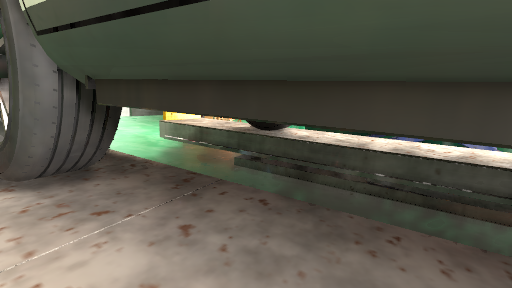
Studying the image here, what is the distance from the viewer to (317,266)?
0.390 metres

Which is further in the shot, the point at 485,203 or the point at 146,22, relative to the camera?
the point at 485,203

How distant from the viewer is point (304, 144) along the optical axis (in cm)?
162.5

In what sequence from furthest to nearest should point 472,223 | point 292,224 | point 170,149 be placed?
point 170,149 > point 472,223 > point 292,224

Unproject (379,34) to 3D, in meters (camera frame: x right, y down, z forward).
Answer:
(0.095, -0.085, 0.183)

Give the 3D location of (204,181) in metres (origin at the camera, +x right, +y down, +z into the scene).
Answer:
(-0.162, 0.118, 0.748)

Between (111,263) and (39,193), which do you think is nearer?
(111,263)

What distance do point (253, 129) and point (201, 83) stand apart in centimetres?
171.5

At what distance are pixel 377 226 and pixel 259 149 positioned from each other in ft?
4.322

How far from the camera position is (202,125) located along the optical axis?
2.138m

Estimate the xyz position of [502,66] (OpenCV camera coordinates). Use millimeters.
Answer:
(175, -55, 169)

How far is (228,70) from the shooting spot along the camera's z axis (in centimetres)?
28.8

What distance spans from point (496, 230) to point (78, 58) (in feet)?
5.687

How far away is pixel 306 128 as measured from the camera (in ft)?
20.463

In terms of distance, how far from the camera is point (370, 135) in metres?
5.231

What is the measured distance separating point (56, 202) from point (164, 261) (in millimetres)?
374

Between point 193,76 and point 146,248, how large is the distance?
306 millimetres

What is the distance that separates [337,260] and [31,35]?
2.294 ft

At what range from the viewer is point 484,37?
15.8cm

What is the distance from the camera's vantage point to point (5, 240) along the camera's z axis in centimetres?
41.4

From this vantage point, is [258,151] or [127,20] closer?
[127,20]

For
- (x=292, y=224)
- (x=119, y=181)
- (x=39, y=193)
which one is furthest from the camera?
(x=119, y=181)

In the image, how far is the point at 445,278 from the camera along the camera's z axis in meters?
0.377
